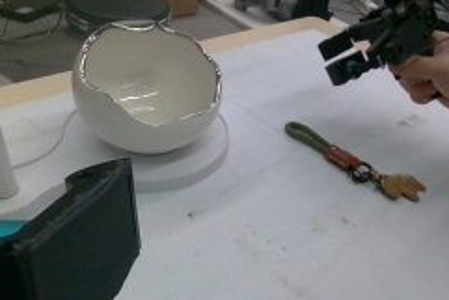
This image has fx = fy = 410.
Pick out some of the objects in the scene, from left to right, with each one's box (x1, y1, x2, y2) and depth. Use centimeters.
1. white ceramic bowl: [73, 22, 222, 155]; 42.4 cm
2. green keychain: [285, 121, 427, 201]; 43.7 cm

